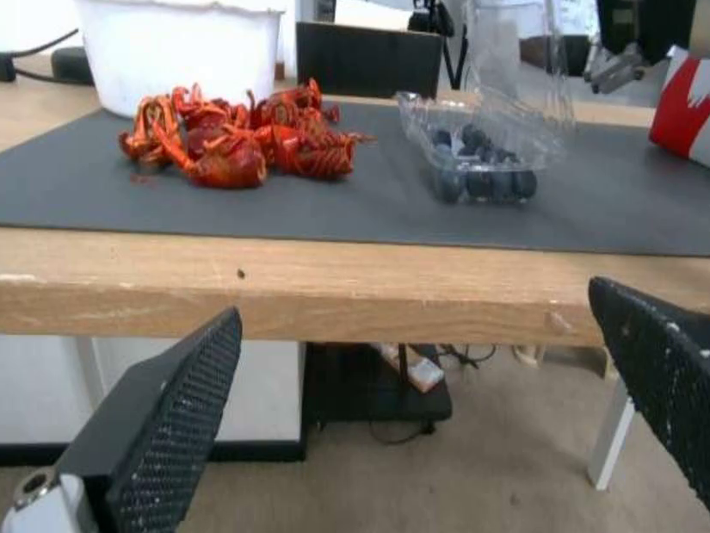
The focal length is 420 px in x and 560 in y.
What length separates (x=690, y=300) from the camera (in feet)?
0.734

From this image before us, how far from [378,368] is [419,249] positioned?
3.547 ft

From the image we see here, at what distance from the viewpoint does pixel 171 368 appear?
89mm

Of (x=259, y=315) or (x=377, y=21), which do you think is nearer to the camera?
(x=259, y=315)

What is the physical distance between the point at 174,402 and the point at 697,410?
0.331ft

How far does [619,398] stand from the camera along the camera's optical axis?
1.021 m

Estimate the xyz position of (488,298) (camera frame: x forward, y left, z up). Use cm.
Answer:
(21.3, -6.9, -1.2)

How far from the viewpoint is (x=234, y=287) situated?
210 millimetres

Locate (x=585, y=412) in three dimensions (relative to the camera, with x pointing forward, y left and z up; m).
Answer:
(1.316, -0.747, -0.356)

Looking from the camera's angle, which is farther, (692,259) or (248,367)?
(248,367)

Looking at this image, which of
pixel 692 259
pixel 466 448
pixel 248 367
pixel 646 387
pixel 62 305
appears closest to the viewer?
pixel 646 387

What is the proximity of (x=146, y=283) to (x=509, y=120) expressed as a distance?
24.9 cm

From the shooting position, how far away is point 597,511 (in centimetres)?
105.0

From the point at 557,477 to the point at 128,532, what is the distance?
1.273m

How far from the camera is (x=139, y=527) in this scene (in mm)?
73

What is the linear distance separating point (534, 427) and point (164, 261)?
4.177 ft

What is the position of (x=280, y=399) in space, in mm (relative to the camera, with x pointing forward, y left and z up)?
(1069, 186, -253)

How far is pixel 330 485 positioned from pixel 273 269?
0.951 m

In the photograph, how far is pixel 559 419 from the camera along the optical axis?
4.224 ft

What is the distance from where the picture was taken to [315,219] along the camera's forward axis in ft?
0.907

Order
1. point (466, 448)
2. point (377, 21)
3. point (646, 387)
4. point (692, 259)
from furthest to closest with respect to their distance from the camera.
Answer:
point (466, 448) → point (377, 21) → point (692, 259) → point (646, 387)

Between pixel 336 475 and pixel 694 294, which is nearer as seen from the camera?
pixel 694 294

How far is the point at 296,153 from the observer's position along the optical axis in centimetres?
33.6
